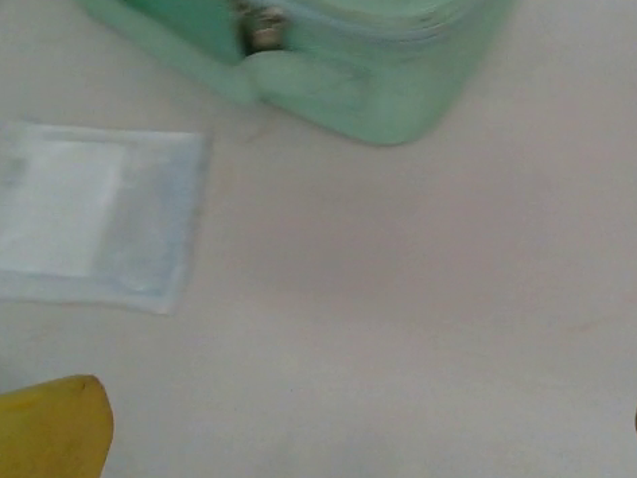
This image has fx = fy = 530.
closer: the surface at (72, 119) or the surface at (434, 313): the surface at (434, 313)
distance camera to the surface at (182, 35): 26.8 cm
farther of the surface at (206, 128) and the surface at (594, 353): the surface at (206, 128)
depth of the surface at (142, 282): 25.9 cm
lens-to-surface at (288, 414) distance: 23.4 cm
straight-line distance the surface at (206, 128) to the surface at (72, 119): 7.6 cm
